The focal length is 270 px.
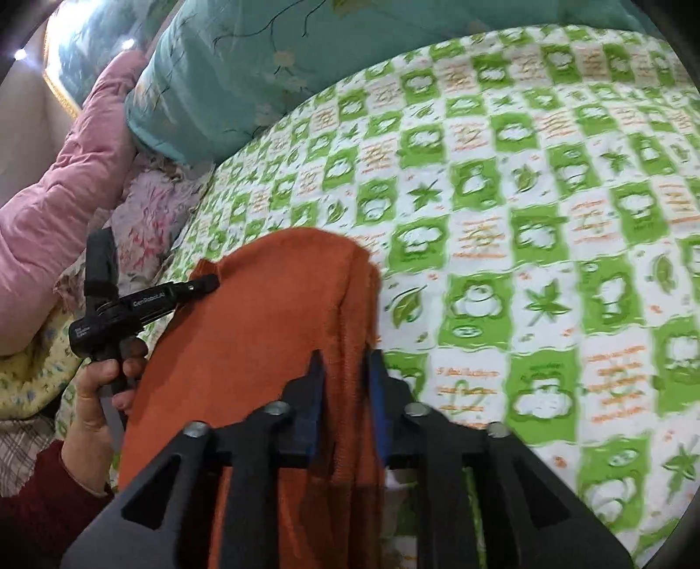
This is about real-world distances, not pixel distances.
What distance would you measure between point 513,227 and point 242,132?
0.433 meters

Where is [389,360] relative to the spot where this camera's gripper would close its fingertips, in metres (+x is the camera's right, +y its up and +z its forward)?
(0.021, -0.001, 0.006)

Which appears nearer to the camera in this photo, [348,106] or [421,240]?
[421,240]

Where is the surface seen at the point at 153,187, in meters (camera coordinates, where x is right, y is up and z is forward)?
(-0.410, 0.215, 0.437)

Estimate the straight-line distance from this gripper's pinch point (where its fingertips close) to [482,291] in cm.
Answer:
8.0

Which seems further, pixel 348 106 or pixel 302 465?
pixel 348 106

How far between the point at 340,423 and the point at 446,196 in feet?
0.509

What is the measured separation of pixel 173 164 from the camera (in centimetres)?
46.0

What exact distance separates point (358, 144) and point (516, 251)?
17.5cm

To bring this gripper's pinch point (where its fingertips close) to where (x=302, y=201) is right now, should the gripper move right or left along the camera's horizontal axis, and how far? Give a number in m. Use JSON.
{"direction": "left", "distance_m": 0.045}

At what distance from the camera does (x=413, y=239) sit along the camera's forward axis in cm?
17.0

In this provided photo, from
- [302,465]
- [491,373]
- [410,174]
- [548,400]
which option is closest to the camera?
[302,465]

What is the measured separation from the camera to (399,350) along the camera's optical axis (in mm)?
136

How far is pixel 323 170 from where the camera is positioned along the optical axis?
24.9 cm

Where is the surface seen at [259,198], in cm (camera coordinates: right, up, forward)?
(-10.6, 10.9, 30.2)

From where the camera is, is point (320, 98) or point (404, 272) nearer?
point (404, 272)

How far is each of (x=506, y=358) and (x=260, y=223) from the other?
268mm

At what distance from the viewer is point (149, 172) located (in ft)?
1.490

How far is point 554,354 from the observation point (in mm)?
97

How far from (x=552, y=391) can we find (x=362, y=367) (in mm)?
90

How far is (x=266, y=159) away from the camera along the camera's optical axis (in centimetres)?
32.4

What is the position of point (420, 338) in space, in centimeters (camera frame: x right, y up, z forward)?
(3.8, -2.6, 13.5)

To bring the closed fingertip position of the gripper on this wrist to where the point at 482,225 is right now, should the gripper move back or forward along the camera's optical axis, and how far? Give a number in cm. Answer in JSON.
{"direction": "forward", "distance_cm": 2.0}

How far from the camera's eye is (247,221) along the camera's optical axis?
0.988 ft

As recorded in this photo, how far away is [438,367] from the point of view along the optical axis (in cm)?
12.3

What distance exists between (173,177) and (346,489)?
0.621 m

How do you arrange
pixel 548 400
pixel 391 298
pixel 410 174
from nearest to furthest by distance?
pixel 548 400 < pixel 391 298 < pixel 410 174
